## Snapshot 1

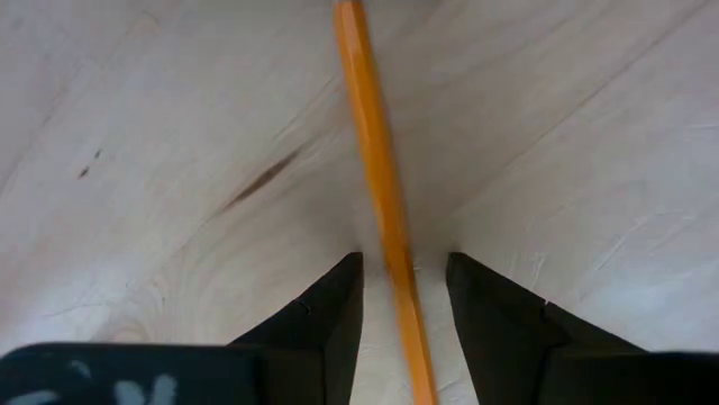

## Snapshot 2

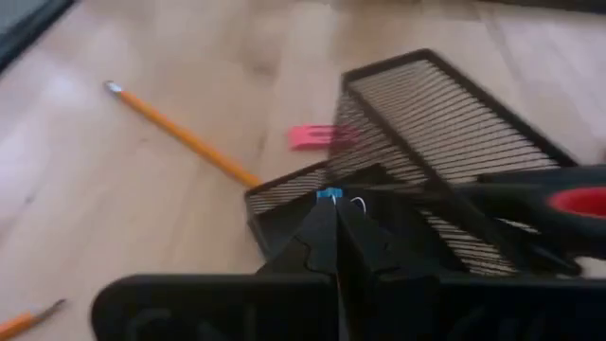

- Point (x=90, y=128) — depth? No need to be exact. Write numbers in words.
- nine inches
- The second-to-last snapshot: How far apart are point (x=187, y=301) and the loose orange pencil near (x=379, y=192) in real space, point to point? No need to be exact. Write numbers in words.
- three inches
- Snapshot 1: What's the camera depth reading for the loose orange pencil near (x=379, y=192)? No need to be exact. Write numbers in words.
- four inches
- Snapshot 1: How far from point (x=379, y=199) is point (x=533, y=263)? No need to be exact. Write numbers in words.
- two inches
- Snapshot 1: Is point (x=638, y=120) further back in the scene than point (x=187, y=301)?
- no
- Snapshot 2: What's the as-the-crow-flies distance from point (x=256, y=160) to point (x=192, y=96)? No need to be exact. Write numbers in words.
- three inches
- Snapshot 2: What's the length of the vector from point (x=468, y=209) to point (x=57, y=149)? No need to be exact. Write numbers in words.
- ten inches
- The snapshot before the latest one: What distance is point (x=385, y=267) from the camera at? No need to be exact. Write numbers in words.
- four inches
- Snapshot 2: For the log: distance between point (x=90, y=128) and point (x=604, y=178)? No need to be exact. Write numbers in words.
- eleven inches
